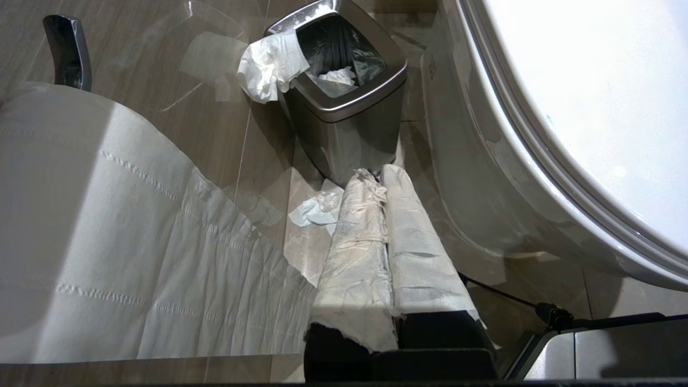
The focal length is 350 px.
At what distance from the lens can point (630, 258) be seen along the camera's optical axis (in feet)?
0.974

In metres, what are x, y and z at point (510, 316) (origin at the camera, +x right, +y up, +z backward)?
(0.296, -0.218, -0.614)

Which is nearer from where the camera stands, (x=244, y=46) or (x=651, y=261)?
(x=651, y=261)

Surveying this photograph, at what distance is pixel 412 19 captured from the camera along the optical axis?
36.42 inches

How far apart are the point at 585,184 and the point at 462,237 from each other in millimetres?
397

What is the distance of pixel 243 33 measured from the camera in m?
0.499

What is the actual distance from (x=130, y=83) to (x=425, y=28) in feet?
2.644

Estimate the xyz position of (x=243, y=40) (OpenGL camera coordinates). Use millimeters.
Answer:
(-142, 219, -504)

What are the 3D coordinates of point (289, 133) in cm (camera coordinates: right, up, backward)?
(-11.3, 12.8, -75.2)

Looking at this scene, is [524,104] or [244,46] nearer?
[524,104]

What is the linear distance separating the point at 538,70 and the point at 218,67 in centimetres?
35.9

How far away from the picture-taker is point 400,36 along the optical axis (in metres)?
0.906

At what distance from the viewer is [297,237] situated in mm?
732

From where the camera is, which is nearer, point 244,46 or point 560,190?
point 560,190

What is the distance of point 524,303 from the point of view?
62.2 cm

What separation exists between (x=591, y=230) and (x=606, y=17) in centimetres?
22.1

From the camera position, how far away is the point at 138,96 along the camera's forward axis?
0.989 ft

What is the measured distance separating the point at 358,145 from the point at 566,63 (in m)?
0.352

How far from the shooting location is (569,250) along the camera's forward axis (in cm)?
36.8

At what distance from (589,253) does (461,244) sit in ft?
1.120

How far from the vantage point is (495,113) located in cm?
35.9
